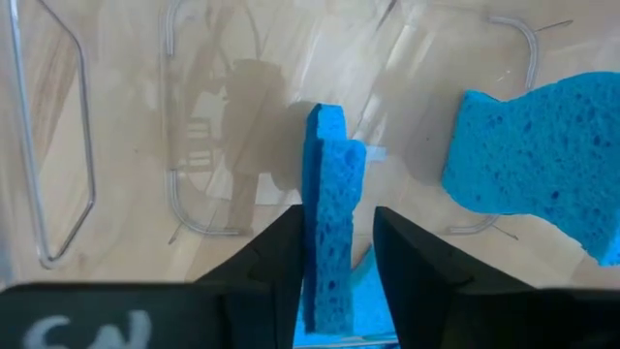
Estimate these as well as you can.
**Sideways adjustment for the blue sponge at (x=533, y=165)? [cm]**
9.2 cm right, approximately.

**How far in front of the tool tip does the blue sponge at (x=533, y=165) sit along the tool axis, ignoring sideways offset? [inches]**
Close to 1.6 in.

